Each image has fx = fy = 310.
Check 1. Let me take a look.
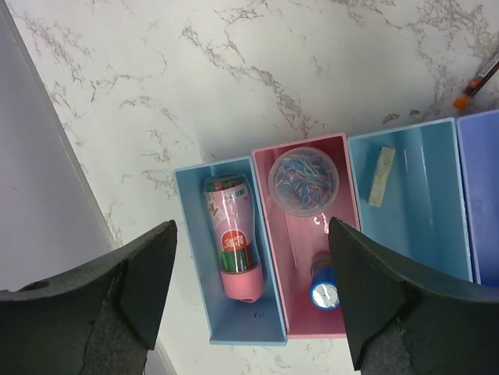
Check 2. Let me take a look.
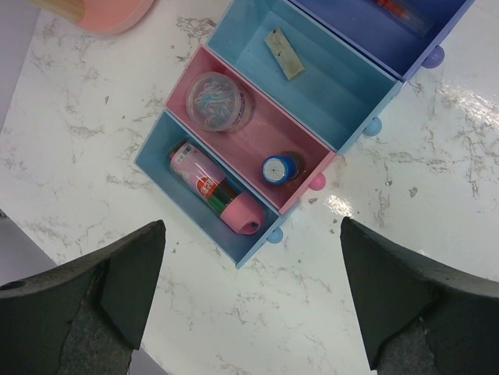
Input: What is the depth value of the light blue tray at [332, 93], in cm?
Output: Approximately 32.5 centimetres.
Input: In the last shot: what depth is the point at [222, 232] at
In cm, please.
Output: Approximately 33.9 centimetres.
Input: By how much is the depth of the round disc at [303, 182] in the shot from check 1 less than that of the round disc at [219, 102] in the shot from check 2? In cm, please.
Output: 4.4 centimetres.
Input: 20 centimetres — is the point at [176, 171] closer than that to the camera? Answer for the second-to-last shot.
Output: No.
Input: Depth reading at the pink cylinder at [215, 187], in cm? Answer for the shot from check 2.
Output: Approximately 34.1 centimetres.
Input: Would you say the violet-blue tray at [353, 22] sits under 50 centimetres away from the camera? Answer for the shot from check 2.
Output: Yes.
